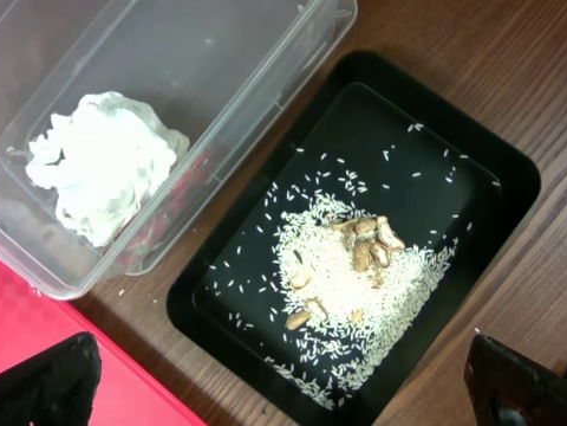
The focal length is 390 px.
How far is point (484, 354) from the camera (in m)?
0.087
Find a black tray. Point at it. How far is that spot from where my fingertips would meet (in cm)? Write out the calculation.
Where the fingertips would meet: at (281, 353), depth ≈ 9.5 cm
Black tray: at (371, 101), depth ≈ 33.7 cm
Forward = object depth − fingertip depth = 33.7 − 9.5 = 24.2 cm
Right of the fingertips ≈ 7.9 cm
Down from the fingertips ≈ -13.2 cm
Straight-line distance = √(forward² + right² + down²) = √(24.2² + 7.9² + (-13.2)²) = 28.7 cm
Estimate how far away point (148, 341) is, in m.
0.340
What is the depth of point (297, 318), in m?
0.329
